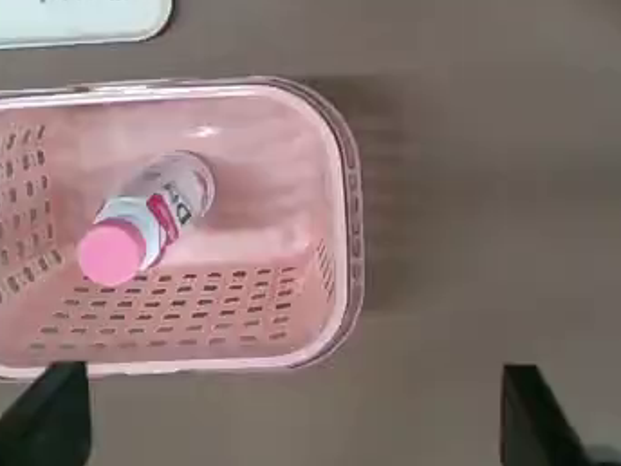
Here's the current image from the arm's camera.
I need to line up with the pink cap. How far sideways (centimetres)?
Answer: Left: 13.5 cm
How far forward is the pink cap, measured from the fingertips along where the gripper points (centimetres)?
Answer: Around 26.8 cm
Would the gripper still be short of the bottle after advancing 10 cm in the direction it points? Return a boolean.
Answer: True
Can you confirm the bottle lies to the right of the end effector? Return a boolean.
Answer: False
